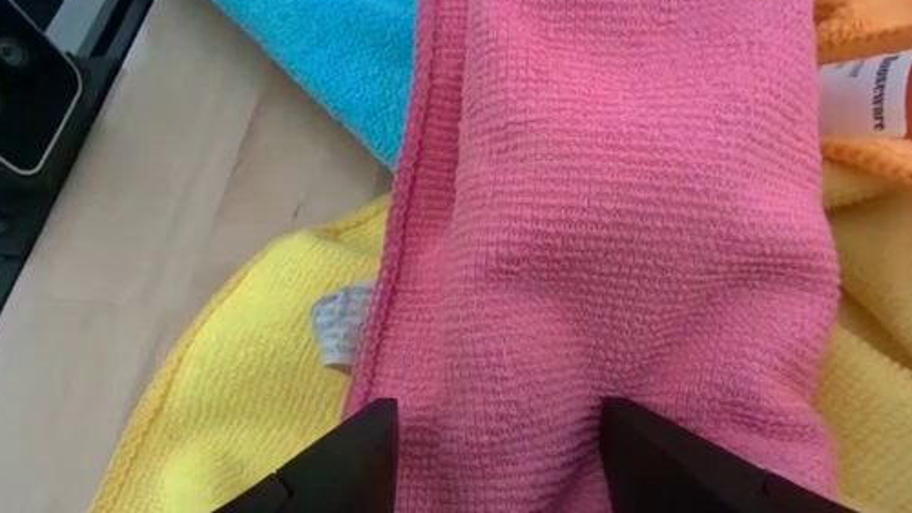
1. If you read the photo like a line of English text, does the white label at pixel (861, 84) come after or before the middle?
after
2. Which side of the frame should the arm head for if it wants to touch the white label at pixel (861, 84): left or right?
right
